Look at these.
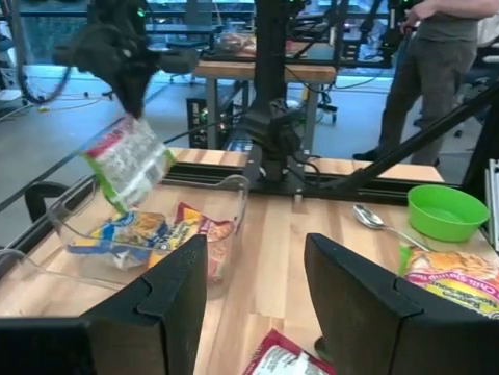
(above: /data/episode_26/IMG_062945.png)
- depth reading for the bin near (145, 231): 0.486 m
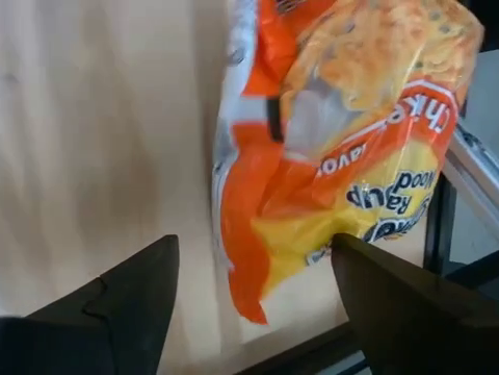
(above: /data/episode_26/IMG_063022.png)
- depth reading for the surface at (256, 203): 0.098 m
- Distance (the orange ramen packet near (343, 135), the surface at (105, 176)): 0.081 m
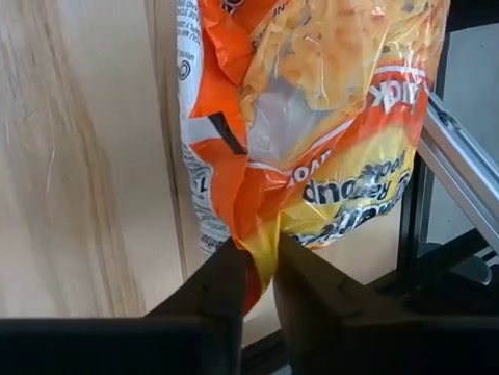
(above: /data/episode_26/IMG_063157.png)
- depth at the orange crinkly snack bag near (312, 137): 0.101 m
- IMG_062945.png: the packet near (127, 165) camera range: 0.436 m
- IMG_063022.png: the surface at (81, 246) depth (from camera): 0.115 m
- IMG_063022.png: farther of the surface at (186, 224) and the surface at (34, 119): The surface at (186, 224)
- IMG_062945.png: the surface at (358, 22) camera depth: 2.245 m
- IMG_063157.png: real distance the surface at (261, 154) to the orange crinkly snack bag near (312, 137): 0.016 m
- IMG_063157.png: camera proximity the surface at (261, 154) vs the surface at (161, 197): The surface at (261, 154)
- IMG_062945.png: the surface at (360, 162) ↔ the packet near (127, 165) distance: 0.562 m
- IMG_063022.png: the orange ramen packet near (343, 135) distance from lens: 0.107 m
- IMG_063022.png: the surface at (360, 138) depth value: 0.109 m
